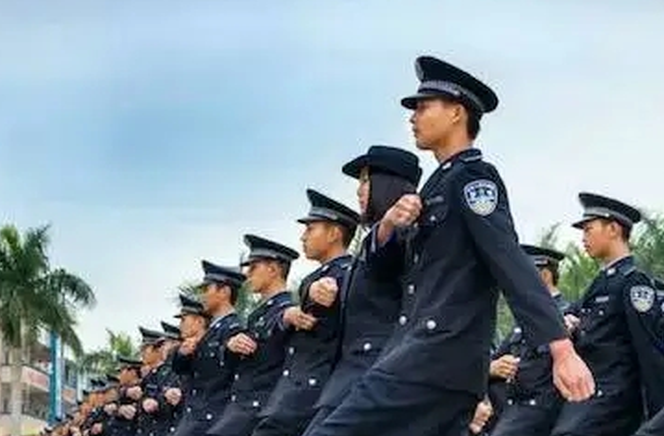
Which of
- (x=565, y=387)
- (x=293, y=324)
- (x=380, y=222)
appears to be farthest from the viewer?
(x=293, y=324)

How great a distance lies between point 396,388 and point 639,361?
3.10 m

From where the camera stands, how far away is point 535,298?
5.58 m

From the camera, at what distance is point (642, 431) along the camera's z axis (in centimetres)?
735

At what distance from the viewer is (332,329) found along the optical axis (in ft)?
28.7

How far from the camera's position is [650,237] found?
158 ft

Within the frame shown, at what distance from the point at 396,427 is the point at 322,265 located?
10.1 feet

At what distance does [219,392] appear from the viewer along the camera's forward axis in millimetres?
11304

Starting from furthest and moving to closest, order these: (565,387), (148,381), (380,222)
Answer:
1. (148,381)
2. (380,222)
3. (565,387)

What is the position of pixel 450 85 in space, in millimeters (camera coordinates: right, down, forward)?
(403, -450, 6101)

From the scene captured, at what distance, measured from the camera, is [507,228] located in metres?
5.79

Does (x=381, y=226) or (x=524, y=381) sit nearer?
(x=381, y=226)

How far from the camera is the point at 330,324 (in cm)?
865

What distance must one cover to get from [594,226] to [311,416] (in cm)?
173

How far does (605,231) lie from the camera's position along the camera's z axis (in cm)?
895

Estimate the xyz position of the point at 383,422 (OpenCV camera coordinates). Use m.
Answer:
(0.17, 0.65, 5.69)

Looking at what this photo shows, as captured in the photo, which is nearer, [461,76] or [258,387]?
[461,76]

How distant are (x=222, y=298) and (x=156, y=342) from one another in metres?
4.97

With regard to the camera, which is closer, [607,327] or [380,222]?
[380,222]

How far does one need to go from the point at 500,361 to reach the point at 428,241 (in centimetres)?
518

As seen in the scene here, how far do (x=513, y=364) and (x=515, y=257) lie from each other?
5.18m

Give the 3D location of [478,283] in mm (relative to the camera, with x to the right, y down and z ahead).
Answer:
(482, 216, 5872)

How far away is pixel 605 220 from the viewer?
29.4 ft
